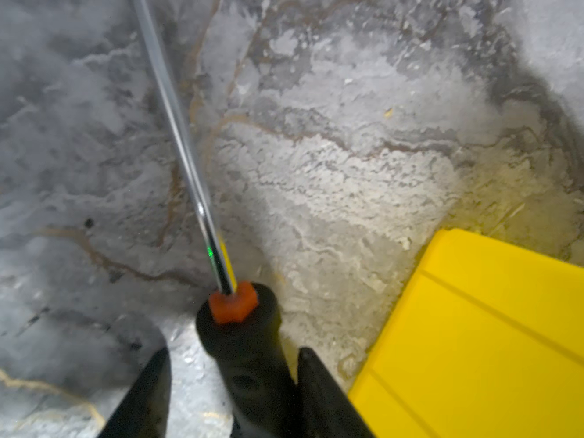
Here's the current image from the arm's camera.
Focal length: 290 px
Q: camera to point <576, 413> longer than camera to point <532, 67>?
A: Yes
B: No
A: B
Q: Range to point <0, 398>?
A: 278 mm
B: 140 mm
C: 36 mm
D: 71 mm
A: D
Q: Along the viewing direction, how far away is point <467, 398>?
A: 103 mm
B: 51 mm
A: A
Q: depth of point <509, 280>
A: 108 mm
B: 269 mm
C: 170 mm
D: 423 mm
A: A
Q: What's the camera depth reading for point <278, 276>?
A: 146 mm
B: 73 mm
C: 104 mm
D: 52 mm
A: C
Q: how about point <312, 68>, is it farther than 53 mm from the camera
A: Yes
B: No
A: A
